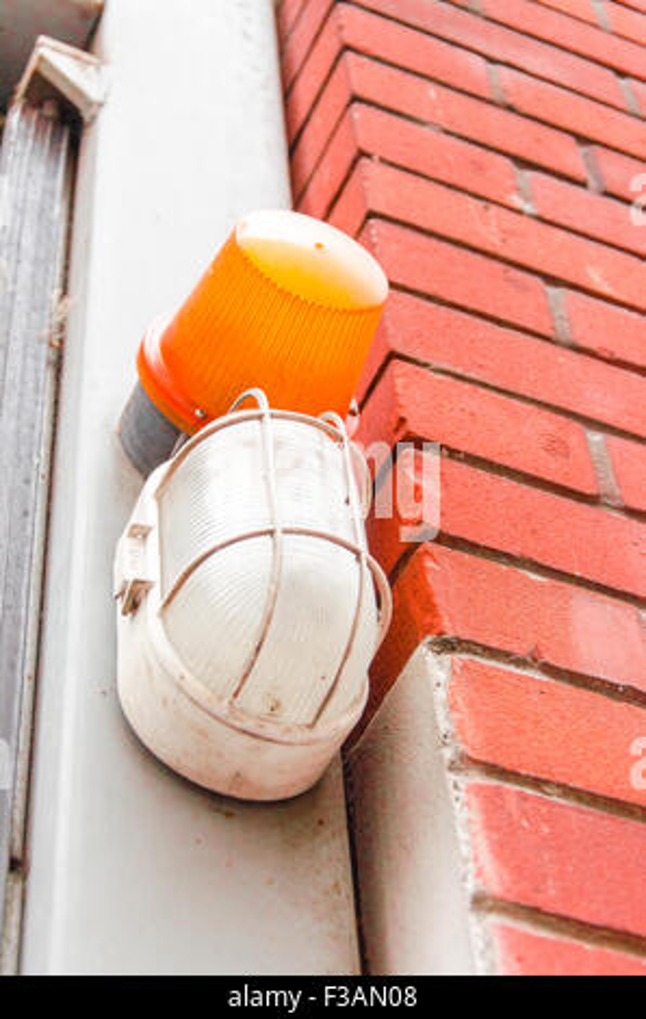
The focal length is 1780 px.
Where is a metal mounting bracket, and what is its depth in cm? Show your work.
Position in the image: (63, 79)
Edge pixels: (29, 63), (105, 94)
Span in pixels = sqrt((105 - 29)**2 + (94 - 63)**2) = 82 px
Actual span ~ 5.3 cm
Distance = focal length * actual span / span in pixels = 1780 * 5.3 / 82 = 115.0 cm
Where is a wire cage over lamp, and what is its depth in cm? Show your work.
Position in the image: (250, 603)
Edge pixels: (233, 794), (263, 395)
Span in pixels = sqrt((263 - 233)**2 + (794 - 395)**2) = 400 px
Actual span ~ 18.0 cm
Distance = focal length * actual span / span in pixels = 1780 * 18.0 / 400 = 80.1 cm
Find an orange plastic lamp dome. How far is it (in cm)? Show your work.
Position in the image: (267, 324)
Edge pixels: (150, 397), (373, 259)
Span in pixels = sqrt((373 - 150)**2 + (397 - 259)**2) = 262 px
Actual span ~ 12.9 cm
Distance = focal length * actual span / span in pixels = 1780 * 12.9 / 262 = 87.6 cm
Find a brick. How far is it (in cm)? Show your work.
Position in the image: (467, 118)
Edge pixels: (350, 68), (586, 172)
Span in pixels = sqrt((586 - 350)**2 + (172 - 68)**2) = 258 px
Actual span ~ 16.6 cm
Distance = focal length * actual span / span in pixels = 1780 * 16.6 / 258 = 114.5 cm
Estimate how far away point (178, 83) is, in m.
1.183
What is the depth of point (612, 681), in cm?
89.5
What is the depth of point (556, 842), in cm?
81.7
